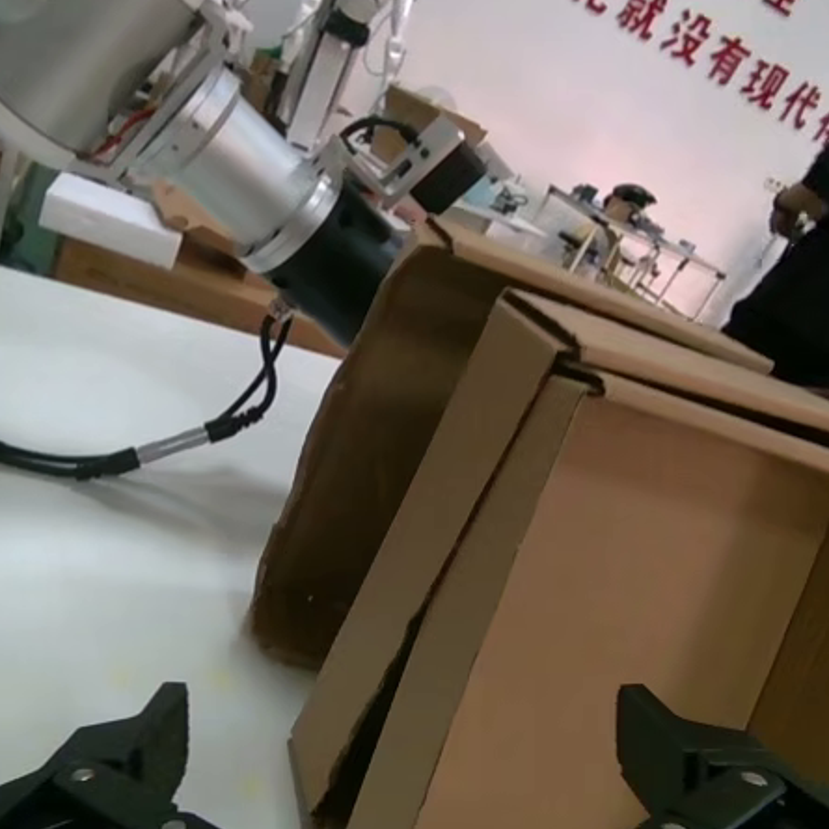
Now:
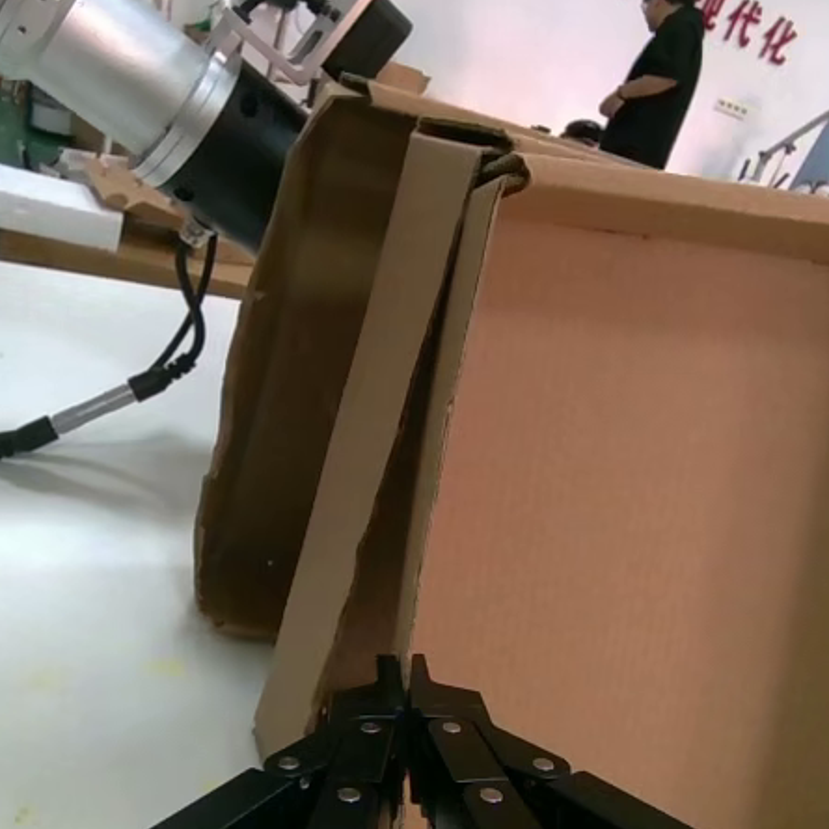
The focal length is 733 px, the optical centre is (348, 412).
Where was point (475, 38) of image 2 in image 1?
[535, 92]
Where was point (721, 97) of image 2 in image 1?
[771, 176]
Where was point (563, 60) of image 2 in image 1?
[618, 122]
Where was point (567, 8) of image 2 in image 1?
[628, 73]
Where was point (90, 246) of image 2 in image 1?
[147, 262]
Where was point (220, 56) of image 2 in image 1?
[327, 178]
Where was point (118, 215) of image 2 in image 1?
[177, 235]
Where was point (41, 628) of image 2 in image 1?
[120, 633]
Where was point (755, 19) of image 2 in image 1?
[812, 103]
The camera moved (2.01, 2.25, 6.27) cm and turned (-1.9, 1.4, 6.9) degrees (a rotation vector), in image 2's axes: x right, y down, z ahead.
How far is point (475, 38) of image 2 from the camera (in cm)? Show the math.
In image 1: (535, 92)
Lens distortion: small
Corrected for the turn = (535, 92) rotated by (1.9, -1.4, -6.9) degrees = (477, 45)
Shift in y = 45 - 38 = 7 px, too small to triangulate
Depth by eye ≈ 471.9 cm
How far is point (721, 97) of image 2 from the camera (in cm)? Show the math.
In image 1: (771, 176)
Lens distortion: small
Corrected for the turn = (771, 176) rotated by (1.9, -1.4, -6.9) degrees = (720, 104)
Shift in y = 104 - 97 = 7 px, too small to triangulate
Depth by eye ≈ 503.9 cm
